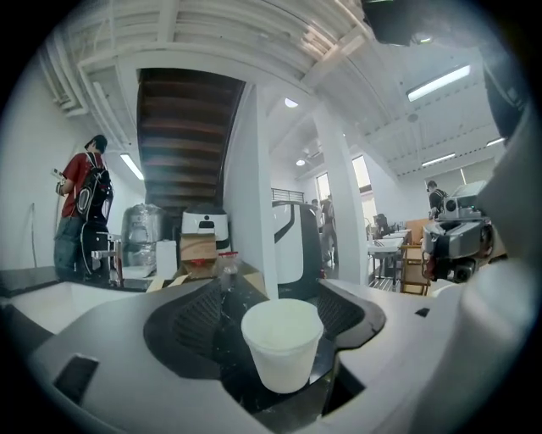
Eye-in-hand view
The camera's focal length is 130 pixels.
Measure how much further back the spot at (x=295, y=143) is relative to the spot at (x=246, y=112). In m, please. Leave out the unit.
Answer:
4.27
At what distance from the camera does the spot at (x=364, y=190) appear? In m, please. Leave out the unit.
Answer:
5.15
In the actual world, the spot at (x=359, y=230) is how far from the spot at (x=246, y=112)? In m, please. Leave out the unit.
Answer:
1.77
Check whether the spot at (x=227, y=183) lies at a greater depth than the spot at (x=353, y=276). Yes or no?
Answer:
yes
